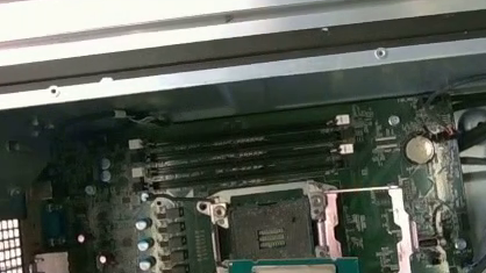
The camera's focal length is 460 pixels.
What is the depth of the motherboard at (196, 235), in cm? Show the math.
Actual size ≈ 30.4 cm
Edges: (42, 237), (467, 232)
Apparent size = √((467 − 42)² + (237 − 232)²) = 425 px
Depth = focal length × actual size / apparent size = 460 × 30.4 / 425 = 32.9 cm
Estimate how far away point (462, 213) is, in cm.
32.9
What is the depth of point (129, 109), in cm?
30.3
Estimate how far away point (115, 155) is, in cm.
34.1
